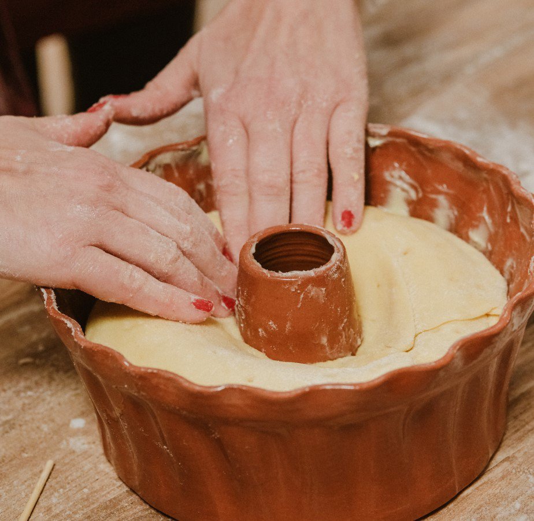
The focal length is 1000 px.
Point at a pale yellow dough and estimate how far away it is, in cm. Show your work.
Position in the image: (389, 296)
Opposite edges: (91, 340), (501, 279)
Span in pixels = √((501 - 91)² + (340 - 279)²) = 415 px
Real span ≈ 20.5 cm
Distance = focal length × real span / span in pixels = 1000 × 20.5 / 415 = 49.4 cm
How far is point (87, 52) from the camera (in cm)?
76.1
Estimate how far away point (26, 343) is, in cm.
57.8
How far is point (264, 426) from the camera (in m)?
0.423
